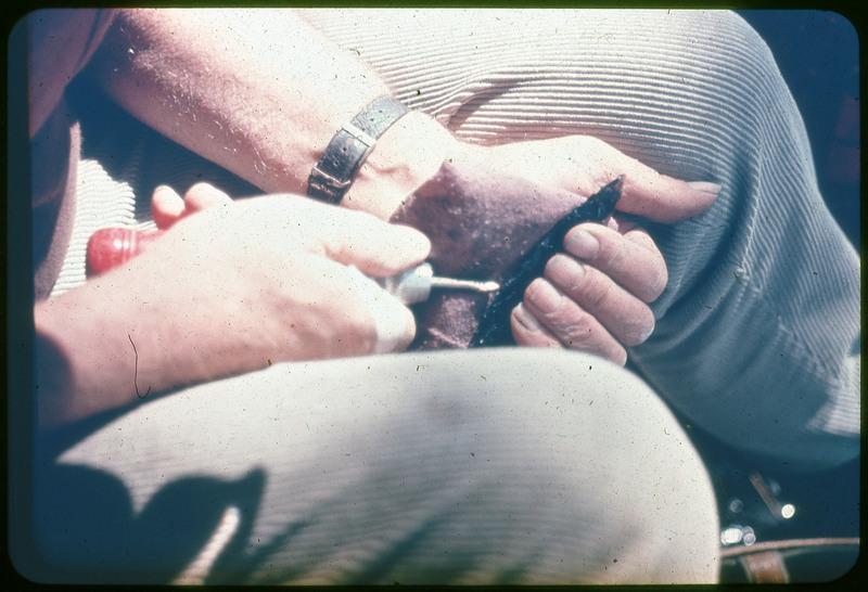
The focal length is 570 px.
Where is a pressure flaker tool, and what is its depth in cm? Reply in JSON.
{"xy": [139, 241], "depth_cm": 25.3}
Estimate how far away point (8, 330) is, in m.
0.278
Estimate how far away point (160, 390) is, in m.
0.249
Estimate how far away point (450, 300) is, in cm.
25.8
